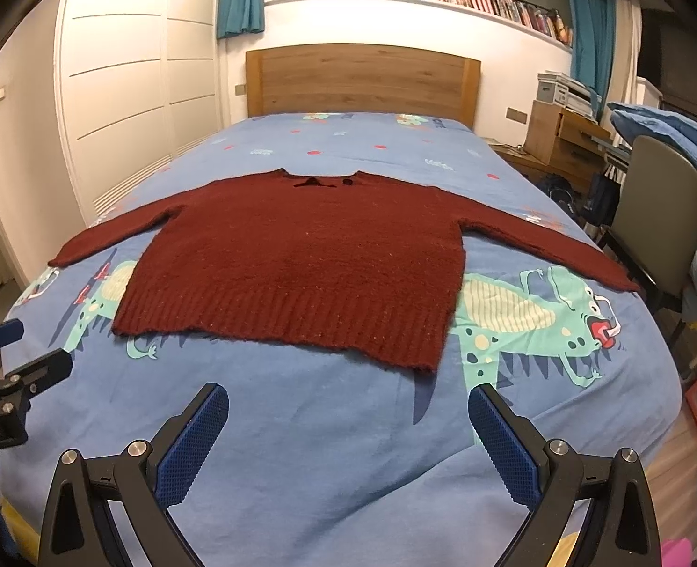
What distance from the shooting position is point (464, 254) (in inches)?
14.66

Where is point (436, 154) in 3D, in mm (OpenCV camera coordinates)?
(303, -453, 910)

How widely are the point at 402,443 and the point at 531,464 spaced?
18.1 centimetres

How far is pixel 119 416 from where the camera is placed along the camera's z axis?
8.27 inches

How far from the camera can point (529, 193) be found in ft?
2.334

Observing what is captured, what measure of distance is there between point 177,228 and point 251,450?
1.317ft

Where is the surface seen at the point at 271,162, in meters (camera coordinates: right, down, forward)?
(-0.218, -0.346, 0.753)

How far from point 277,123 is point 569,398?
1607 millimetres

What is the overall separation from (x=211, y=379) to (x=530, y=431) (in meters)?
0.274

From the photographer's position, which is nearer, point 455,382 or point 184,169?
point 455,382

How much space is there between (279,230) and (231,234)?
7.8 cm

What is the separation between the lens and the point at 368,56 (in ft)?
4.794

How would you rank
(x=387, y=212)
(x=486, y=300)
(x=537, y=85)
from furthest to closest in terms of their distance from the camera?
(x=537, y=85), (x=387, y=212), (x=486, y=300)

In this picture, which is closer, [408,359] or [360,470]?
[360,470]

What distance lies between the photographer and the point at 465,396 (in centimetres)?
24.8

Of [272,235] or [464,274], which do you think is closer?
[464,274]

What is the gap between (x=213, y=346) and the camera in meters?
0.285

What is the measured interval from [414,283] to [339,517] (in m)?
0.262

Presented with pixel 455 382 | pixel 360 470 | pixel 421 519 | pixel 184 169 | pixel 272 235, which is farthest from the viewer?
pixel 184 169

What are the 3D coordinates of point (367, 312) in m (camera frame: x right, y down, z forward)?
(0.021, 0.030, 0.308)

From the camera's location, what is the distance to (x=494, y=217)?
1.641ft

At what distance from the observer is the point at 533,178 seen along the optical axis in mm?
1506

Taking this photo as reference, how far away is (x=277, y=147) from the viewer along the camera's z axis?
0.898m
